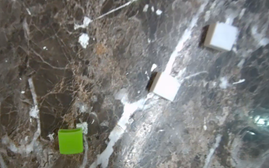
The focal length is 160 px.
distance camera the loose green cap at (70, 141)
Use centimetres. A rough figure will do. Approximately 11 cm.
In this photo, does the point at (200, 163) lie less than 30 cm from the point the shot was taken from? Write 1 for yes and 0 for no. 1
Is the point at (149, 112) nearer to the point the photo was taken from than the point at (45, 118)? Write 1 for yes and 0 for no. 0
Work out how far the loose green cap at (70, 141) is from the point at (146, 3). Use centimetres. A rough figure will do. Approximately 11 cm.
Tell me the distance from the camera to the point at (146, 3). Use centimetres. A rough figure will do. Approximately 13 cm.
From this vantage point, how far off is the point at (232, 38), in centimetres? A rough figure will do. Approximately 14 cm.
